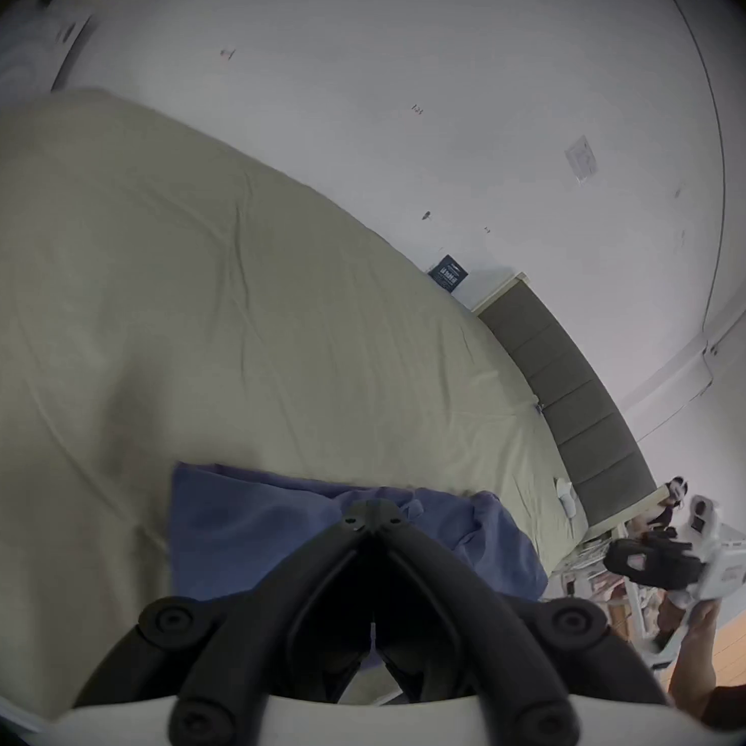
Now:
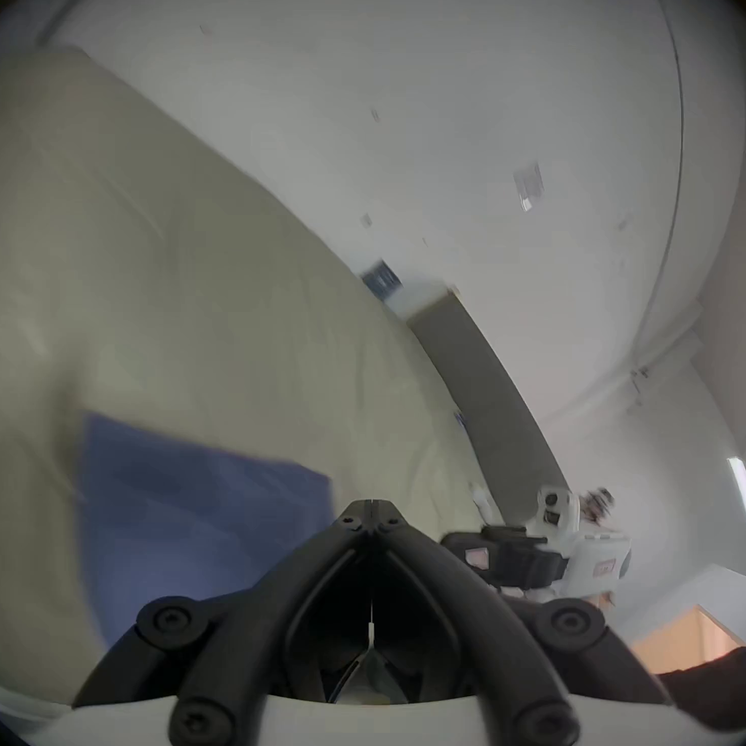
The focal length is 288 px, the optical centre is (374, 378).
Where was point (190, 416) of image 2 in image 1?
[265, 417]
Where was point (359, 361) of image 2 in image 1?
[437, 354]
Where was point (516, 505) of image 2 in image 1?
[598, 500]
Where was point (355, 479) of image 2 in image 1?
[445, 477]
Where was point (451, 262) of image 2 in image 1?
[514, 247]
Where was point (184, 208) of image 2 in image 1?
[238, 210]
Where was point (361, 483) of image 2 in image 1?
[452, 481]
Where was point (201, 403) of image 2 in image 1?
[277, 403]
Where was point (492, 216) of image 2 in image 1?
[549, 194]
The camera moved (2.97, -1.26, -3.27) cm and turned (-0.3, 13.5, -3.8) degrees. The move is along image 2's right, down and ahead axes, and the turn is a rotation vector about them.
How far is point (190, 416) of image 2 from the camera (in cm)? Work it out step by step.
Match in image 1: (265, 417)
Lens distortion: too large to triangulate
Depth by eye ~ 24.7 cm
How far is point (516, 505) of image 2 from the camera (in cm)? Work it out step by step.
Match in image 1: (598, 500)
Lens distortion: too large to triangulate
Depth by eye ~ 92.3 cm
